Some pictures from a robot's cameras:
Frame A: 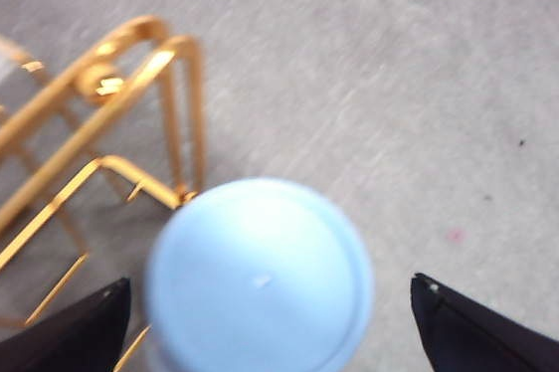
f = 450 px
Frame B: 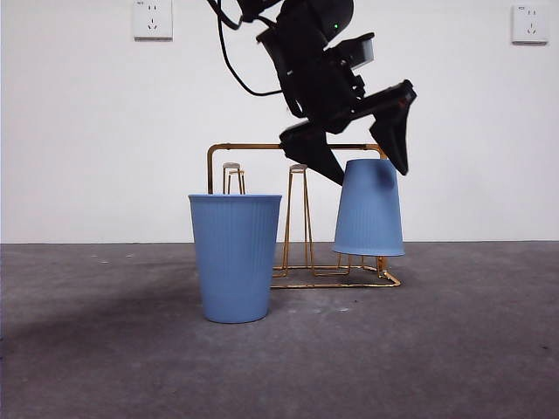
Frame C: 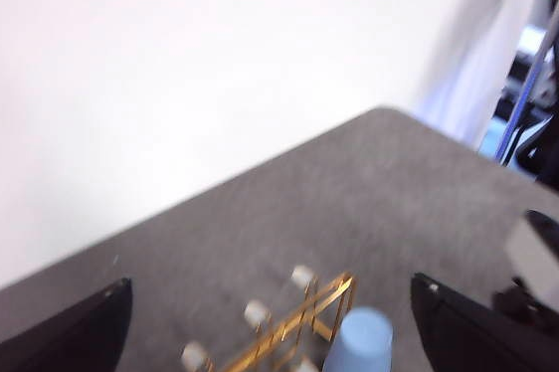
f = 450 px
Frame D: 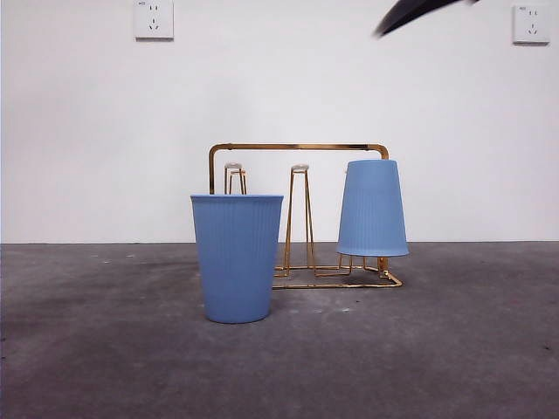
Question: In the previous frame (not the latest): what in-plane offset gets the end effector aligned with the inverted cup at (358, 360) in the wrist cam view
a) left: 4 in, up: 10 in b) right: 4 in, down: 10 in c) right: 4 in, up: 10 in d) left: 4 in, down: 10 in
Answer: b)

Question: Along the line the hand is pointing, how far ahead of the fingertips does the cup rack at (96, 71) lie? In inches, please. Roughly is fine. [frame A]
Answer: 2 in

